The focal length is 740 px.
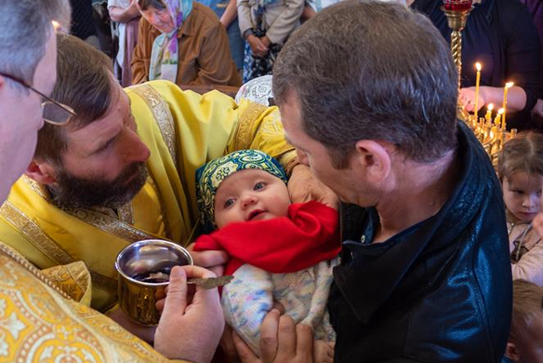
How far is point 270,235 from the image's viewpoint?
2.06 metres

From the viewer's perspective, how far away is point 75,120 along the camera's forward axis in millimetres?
1953

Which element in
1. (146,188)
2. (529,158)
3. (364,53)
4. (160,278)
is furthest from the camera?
(529,158)

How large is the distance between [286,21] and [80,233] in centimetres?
481

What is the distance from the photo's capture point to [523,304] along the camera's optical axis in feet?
7.97

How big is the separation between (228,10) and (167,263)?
5437 millimetres

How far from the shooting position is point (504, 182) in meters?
3.13

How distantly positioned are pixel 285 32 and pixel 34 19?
5534 millimetres

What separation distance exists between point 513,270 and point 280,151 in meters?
1.06

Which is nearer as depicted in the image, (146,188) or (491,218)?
(491,218)

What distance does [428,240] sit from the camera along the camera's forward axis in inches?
58.3

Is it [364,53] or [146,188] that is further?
[146,188]

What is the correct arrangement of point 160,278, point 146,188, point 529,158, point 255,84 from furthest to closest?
point 255,84 > point 529,158 > point 146,188 > point 160,278

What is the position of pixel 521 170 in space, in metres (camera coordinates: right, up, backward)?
(1.00, 0.04, -3.02)

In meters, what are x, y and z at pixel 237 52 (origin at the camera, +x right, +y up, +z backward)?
(-0.33, 1.26, -7.17)

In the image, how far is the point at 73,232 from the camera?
2090 mm

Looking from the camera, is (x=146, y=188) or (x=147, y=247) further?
(x=146, y=188)

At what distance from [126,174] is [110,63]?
0.33 metres

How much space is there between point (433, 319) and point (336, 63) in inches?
20.9

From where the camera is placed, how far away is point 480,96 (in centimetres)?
416

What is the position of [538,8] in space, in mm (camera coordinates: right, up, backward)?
(1779, 1150, -4989)

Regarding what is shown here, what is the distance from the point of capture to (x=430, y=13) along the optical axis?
4.69 m

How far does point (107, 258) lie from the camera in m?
2.14
